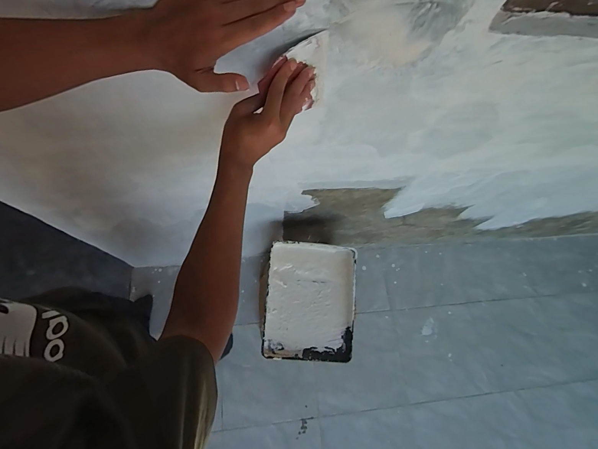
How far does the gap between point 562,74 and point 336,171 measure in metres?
0.425

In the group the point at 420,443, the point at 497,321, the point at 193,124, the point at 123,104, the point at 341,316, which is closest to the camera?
the point at 123,104

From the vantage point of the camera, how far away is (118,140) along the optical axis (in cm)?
53.7

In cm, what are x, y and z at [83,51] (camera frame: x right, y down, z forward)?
(-21.8, -17.5, 30.0)

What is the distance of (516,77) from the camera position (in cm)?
46.6

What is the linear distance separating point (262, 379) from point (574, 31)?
1.318m

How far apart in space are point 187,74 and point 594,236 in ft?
6.876

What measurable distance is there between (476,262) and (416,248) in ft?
0.978

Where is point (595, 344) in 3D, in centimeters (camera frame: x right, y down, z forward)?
(133.9, 54.2, 134.2)

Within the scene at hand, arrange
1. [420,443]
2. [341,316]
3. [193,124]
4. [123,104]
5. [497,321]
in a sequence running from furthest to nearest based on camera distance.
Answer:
[497,321]
[420,443]
[341,316]
[193,124]
[123,104]

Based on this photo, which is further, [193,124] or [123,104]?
[193,124]

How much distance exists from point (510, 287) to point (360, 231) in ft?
2.841

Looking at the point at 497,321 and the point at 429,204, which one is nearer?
the point at 429,204

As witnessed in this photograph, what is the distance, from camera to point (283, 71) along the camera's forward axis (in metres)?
0.376

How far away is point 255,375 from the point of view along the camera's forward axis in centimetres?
121.6

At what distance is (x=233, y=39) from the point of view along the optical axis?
12.01 inches

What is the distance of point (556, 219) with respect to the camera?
1.287m

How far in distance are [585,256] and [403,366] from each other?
1142 mm

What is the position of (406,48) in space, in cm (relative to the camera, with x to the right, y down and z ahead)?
(14.4, -23.6, 39.8)

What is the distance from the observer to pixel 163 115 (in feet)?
1.596

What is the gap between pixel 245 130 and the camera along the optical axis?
386mm

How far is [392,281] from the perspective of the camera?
144.3 cm

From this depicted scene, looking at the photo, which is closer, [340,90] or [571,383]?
[340,90]
